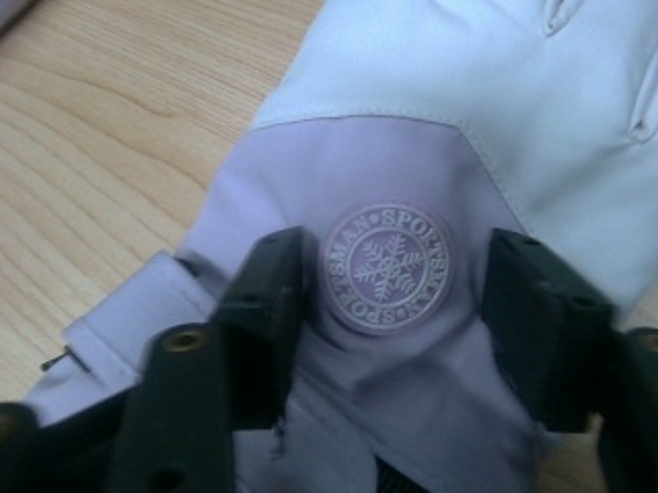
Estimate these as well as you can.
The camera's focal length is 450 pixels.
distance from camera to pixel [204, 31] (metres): 0.171
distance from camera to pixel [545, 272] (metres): 0.075
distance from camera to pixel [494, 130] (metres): 0.100
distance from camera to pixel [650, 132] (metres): 0.097
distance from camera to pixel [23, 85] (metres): 0.179
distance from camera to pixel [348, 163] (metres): 0.099
